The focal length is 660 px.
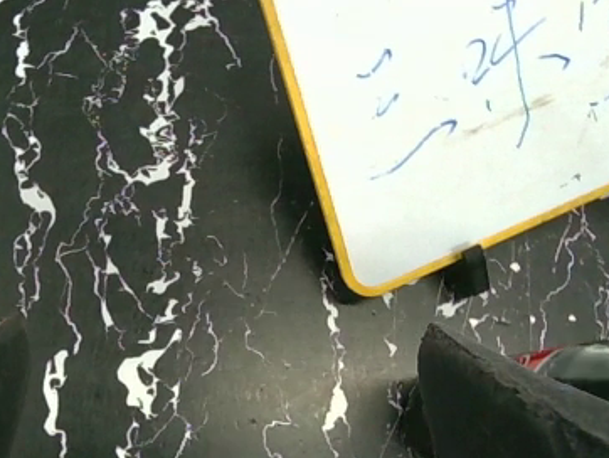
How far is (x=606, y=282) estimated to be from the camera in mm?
463

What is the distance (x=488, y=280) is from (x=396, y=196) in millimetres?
101

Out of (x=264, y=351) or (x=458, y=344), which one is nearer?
(x=458, y=344)

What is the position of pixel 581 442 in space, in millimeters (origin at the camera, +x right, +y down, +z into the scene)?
(34, 26, 84)

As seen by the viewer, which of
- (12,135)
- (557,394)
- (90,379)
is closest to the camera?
(557,394)

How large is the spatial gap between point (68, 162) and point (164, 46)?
110mm

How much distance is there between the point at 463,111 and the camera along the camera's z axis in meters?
0.401

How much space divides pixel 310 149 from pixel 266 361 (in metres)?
0.138

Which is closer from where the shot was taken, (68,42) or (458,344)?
(458,344)

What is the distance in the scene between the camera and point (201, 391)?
0.405m

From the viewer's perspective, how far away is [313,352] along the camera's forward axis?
0.422 meters

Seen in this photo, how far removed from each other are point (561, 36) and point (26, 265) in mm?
359

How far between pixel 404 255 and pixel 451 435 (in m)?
0.283

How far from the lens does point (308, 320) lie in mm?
427

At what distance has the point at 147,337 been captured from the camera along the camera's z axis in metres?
0.410

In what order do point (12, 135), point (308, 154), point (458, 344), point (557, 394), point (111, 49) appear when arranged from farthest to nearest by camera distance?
point (111, 49)
point (12, 135)
point (308, 154)
point (458, 344)
point (557, 394)

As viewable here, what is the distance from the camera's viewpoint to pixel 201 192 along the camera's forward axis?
0.443 metres

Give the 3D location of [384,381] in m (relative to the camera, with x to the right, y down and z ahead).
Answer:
(0.050, 0.097, 0.423)

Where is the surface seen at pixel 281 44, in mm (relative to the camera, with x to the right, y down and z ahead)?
(-13, -97, 353)

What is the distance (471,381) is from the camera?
118 mm

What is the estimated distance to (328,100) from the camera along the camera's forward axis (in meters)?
0.369

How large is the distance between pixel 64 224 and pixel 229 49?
6.78 inches

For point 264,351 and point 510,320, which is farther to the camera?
point 510,320
